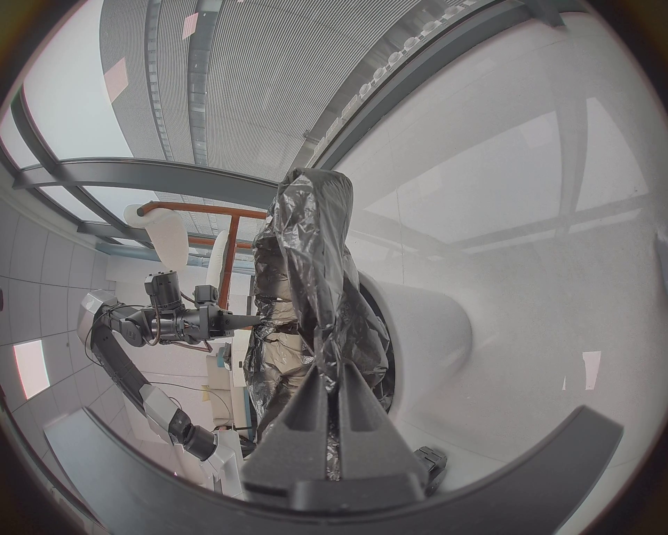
[request] which one is more distant pixel column 385, row 196 or pixel column 448, row 401
[reply] Pixel column 385, row 196.
[request] Nearer to camera: pixel column 181, row 233, or pixel column 465, row 259?
[reply] Pixel column 465, row 259.
[request] In terms of distance to the camera, which is greater: pixel column 443, row 137 or pixel column 481, row 292?
[reply] Pixel column 443, row 137.
[request] Tell me how far it is between pixel column 481, row 292 and pixel column 443, row 137. Measure in cm. Roughly is fine.
[reply] Around 34 cm.
